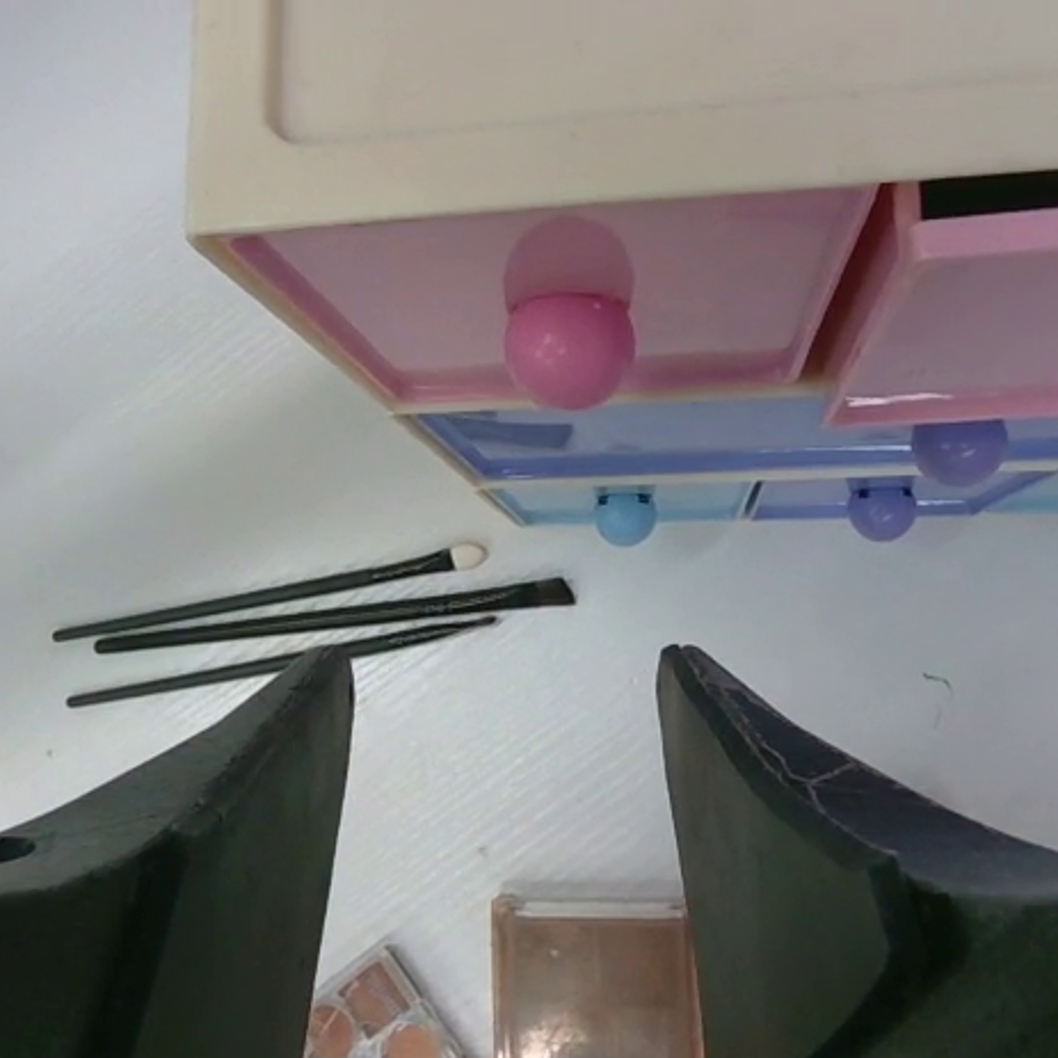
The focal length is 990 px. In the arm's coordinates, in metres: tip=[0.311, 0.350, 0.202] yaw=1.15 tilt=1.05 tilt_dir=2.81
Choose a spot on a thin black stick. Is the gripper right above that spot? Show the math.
Thin black stick: pixel (412, 638)
Going straight down, the gripper lands at: (592, 689)
Gap right in the picture ≈ -0.063 m
Gap up in the picture ≈ 0.018 m
Picture right, in the arm's axes = (cos(yaw), sin(yaw)) = (cos(1.15), sin(1.15)) = (0.408, 0.913)
Picture up, in the arm's axes = (-sin(yaw), cos(yaw)) = (-0.913, 0.408)
Move = gap right × picture right + gap up × picture up = -0.063 × (0.408, 0.913) + 0.018 × (-0.913, 0.408) = (-0.042, -0.050) m
Target = tip + move = (0.311, 0.350) + (-0.042, -0.050) = (0.269, 0.300) m
Length of the move = √((-0.042)² + (-0.050)²) = 0.065 m
Lined up (within 0.02 m)? 0.065 ≥ 0.02, so no
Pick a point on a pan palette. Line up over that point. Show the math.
Pan palette: pixel (385, 1052)
Going straight down, the gripper lands at: (592, 689)
Gap right in the picture ≈ -0.070 m
Gap up in the picture ≈ -0.120 m
Picture right, in the arm's axes = (cos(yaw), sin(yaw)) = (cos(1.15), sin(1.15)) = (0.408, 0.913)
Picture up, in the arm's axes = (-sin(yaw), cos(yaw)) = (-0.913, 0.408)
Move = gap right × picture right + gap up × picture up = -0.070 × (0.408, 0.913) + (-0.120) × (-0.913, 0.408) = (0.081, -0.113) m
Target = tip + move = (0.311, 0.350) + (0.081, -0.113) = (0.392, 0.237) m
Length of the move = √(0.081² + (-0.113)²) = 0.139 m
Already lined up (within 0.02 m)? 0.139 ≥ 0.02, so no
